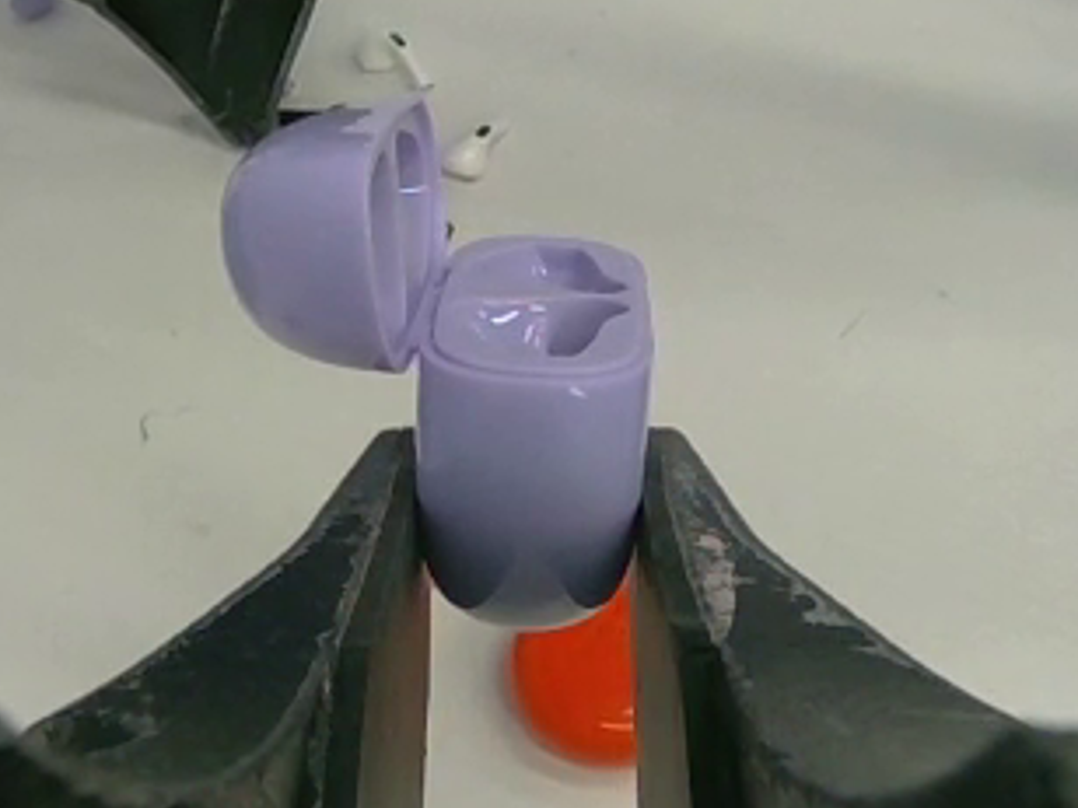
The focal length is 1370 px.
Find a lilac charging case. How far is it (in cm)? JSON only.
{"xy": [526, 327], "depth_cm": 11.8}
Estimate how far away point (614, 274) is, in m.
0.125
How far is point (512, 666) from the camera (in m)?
0.329
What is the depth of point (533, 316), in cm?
11.9
